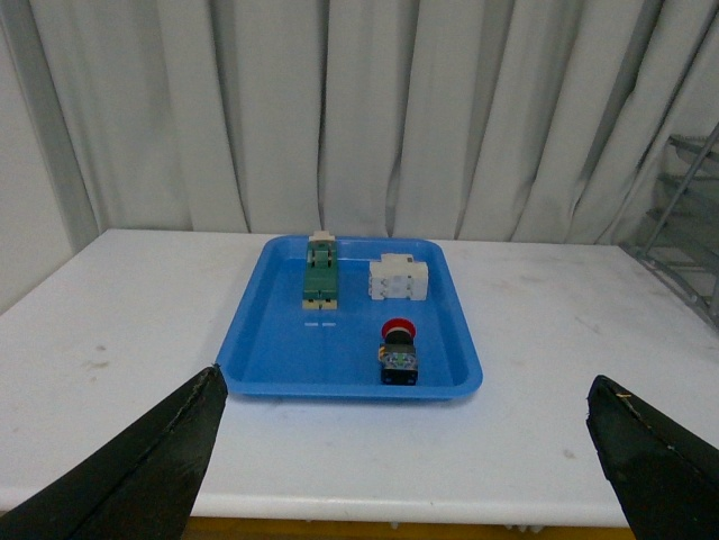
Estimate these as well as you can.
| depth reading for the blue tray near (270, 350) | 49.8 cm |
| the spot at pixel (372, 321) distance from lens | 55.2 cm |
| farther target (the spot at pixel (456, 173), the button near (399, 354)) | the spot at pixel (456, 173) |
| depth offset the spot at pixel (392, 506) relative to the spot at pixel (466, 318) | -21.5 cm |
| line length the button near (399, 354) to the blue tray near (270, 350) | 14.7 cm |
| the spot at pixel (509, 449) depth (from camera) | 39.5 cm |
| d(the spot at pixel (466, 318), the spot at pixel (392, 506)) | 27.2 cm |
